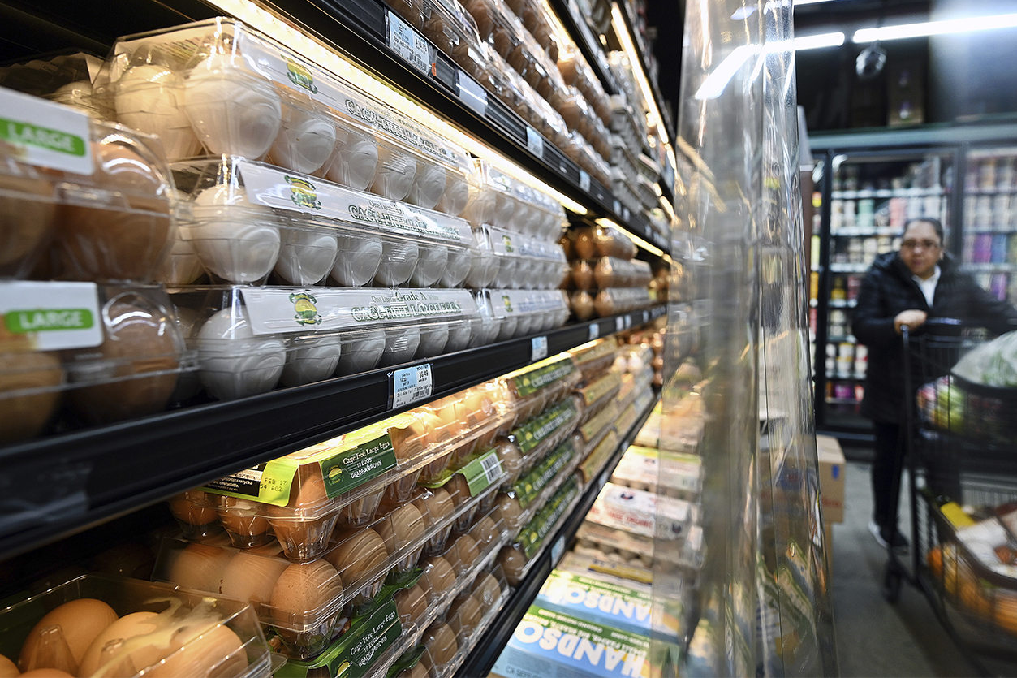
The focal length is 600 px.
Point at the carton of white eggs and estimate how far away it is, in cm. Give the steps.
Pixel: (316, 331)
Edge pixels: (191, 340), (480, 320)
Size in pixels = √((480 − 191)² + (340 − 320)²) = 290 px
Physical size ≈ 18.1 cm
Depth = focal length × physical size ÷ size in pixels = 600 × 18.1 ÷ 290 = 37.4 cm
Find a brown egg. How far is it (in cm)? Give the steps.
Pixel: (118, 221)
Edge pixels: (96, 280), (142, 146)
Size in pixels = √((142 − 96)² + (280 − 146)²) = 142 px
Physical size ≈ 6.6 cm
Depth = focal length × physical size ÷ size in pixels = 600 × 6.6 ÷ 142 = 27.9 cm
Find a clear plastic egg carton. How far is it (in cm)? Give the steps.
Pixel: (277, 114)
Edge pixels: (110, 59), (468, 182)
Size in pixels = √((468 − 110)² + (182 − 59)²) = 379 px
Physical size ≈ 23.3 cm
Depth = focal length × physical size ÷ size in pixels = 600 × 23.3 ÷ 379 = 36.9 cm
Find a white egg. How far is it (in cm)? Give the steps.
Pixel: (234, 235)
Edge pixels: (204, 190), (263, 277)
Size in pixels = √((263 − 204)² + (277 − 190)²) = 105 px
Physical size ≈ 5.9 cm
Depth = focal length × physical size ÷ size in pixels = 600 × 5.9 ÷ 105 = 33.7 cm
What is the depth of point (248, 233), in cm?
34.5
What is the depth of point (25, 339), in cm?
24.1
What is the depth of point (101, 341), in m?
0.265
